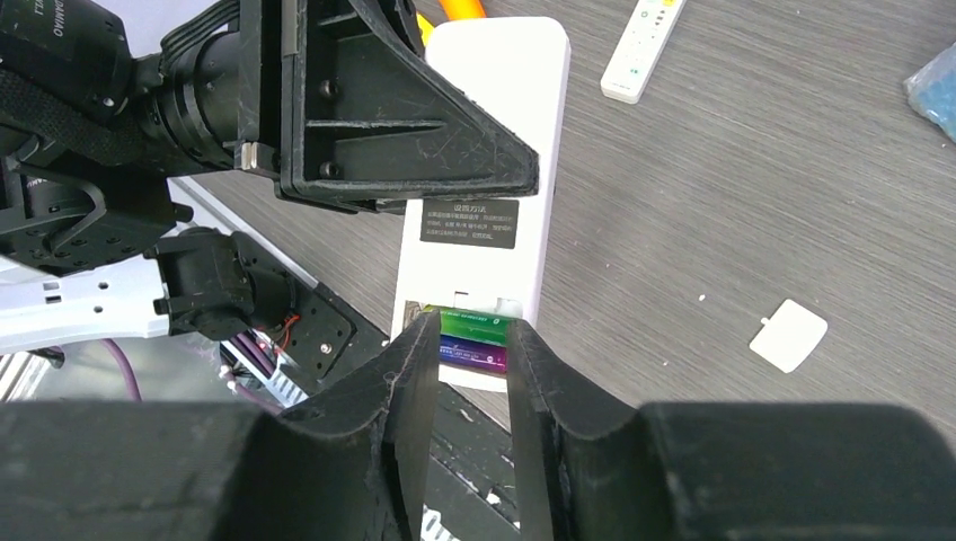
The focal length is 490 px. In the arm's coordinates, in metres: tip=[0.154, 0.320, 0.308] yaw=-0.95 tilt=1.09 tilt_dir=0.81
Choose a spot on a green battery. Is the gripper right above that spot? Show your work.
Green battery: pixel (479, 327)
Going straight down, the gripper lands at: (493, 331)
Error right in the image: about -0.005 m
Error up in the image: about 0.001 m
Image right, in the arm's axes = (cos(yaw), sin(yaw)) = (cos(-0.95), sin(-0.95)) = (0.582, -0.813)
Image up, in the arm's axes = (-sin(yaw), cos(yaw)) = (0.813, 0.582)
Move = error right * image right + error up * image up = -0.005 * (0.582, -0.813) + 0.001 * (0.813, 0.582) = (-0.002, 0.005) m
Target = tip + move = (0.154, 0.320) + (-0.002, 0.005) = (0.152, 0.325) m
Length of the move = sqrt((-0.002)^2 + 0.005^2) = 0.005 m
Lined up (within 0.02 m)? 0.005 < 0.02, so yes
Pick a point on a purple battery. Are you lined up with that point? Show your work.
Purple battery: pixel (469, 354)
Going straight down, the gripper lands at: (493, 331)
Error right in the image: about -0.010 m
Error up in the image: about -0.007 m
Image right, in the arm's axes = (cos(yaw), sin(yaw)) = (cos(-0.95), sin(-0.95)) = (0.582, -0.813)
Image up, in the arm's axes = (-sin(yaw), cos(yaw)) = (0.813, 0.582)
Move = error right * image right + error up * image up = -0.010 * (0.582, -0.813) + (-0.007) * (0.813, 0.582) = (-0.012, 0.004) m
Target = tip + move = (0.154, 0.320) + (-0.012, 0.004) = (0.142, 0.324) m
Length of the move = sqrt((-0.012)^2 + 0.004^2) = 0.013 m
Lined up (within 0.02 m)? 0.013 < 0.02, so yes
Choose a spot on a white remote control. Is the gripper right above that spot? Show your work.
White remote control: pixel (622, 67)
Going straight down, the gripper lands at: (493, 331)
Error right in the image: about 0.038 m
Error up in the image: about 0.244 m
Image right, in the arm's axes = (cos(yaw), sin(yaw)) = (cos(-0.95), sin(-0.95)) = (0.582, -0.813)
Image up, in the arm's axes = (-sin(yaw), cos(yaw)) = (0.813, 0.582)
Move = error right * image right + error up * image up = 0.038 * (0.582, -0.813) + 0.244 * (0.813, 0.582) = (0.220, 0.111) m
Target = tip + move = (0.154, 0.320) + (0.220, 0.111) = (0.374, 0.431) m
Length of the move = sqrt(0.220^2 + 0.111^2) = 0.246 m
Lined up (within 0.02 m)? 0.246 >= 0.02, so no
